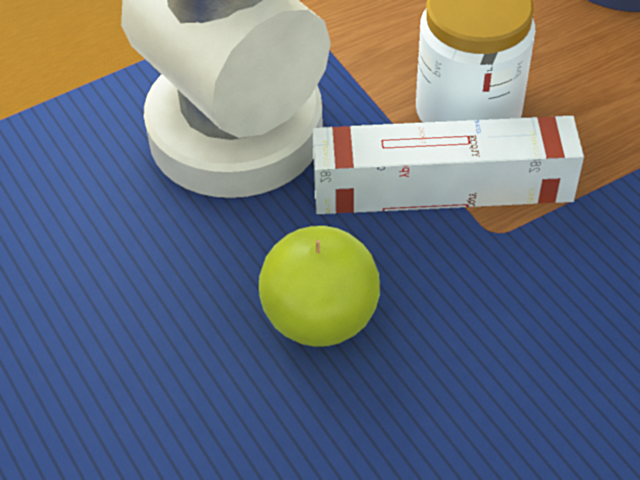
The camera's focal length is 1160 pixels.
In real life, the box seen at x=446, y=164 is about 7.2 inches long.
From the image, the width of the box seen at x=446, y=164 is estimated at 2.3 inches.
